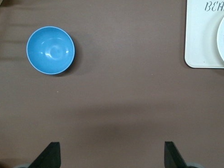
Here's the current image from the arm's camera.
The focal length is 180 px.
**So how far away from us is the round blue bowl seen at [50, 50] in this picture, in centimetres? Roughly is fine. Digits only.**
54

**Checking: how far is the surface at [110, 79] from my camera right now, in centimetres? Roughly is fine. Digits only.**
56

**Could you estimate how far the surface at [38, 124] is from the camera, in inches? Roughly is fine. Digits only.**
23

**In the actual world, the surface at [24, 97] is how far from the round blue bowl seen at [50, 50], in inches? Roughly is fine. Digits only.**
7

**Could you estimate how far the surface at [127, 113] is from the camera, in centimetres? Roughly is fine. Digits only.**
57

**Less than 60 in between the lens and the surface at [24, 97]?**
Yes

